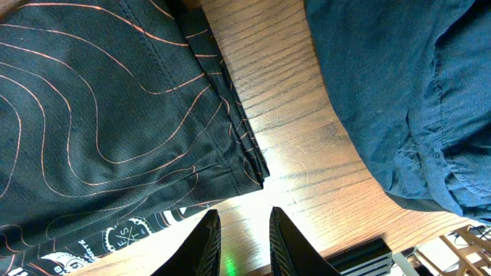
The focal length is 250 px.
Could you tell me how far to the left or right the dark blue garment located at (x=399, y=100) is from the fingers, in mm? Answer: right by 98
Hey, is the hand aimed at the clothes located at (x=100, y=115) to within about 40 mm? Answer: No
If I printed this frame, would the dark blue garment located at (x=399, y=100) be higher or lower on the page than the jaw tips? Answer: Higher
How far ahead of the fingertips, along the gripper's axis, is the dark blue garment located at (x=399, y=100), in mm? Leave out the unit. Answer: 81
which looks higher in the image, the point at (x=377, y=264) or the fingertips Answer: The fingertips
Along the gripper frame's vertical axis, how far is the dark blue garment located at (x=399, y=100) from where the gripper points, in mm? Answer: up by 27
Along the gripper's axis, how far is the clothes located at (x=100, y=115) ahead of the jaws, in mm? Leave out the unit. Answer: 74
